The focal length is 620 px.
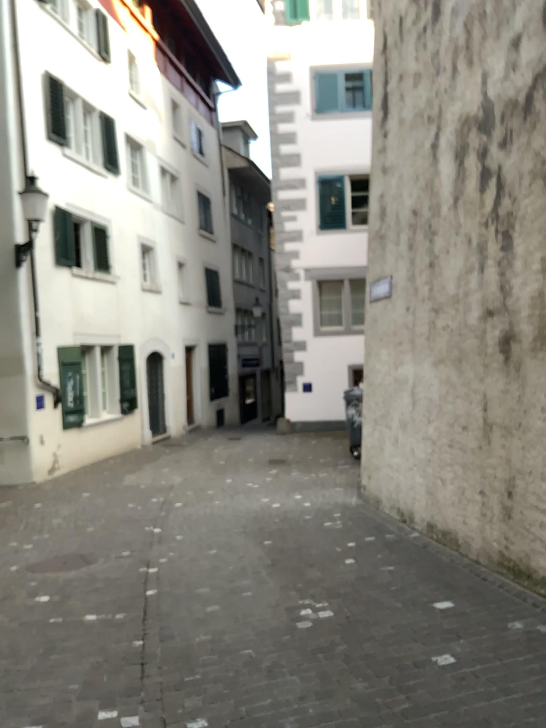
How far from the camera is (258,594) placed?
4465mm

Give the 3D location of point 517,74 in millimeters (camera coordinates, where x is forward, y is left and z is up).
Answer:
(4168, -1664, 1910)

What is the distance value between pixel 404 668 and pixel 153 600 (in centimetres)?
216

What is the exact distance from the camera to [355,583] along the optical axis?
14.8 ft

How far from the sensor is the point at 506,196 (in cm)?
426

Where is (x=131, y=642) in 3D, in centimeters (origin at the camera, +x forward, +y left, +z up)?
(376, 86, -175)

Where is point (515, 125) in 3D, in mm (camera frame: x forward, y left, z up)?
(4191, -1654, 1572)

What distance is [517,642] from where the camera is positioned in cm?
330

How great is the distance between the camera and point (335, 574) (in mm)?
4742

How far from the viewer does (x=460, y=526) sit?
4859 mm

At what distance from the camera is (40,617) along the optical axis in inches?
171

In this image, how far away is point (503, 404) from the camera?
438cm

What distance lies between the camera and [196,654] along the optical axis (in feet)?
11.5

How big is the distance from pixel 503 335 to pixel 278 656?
8.58ft

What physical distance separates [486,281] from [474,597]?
2192 millimetres
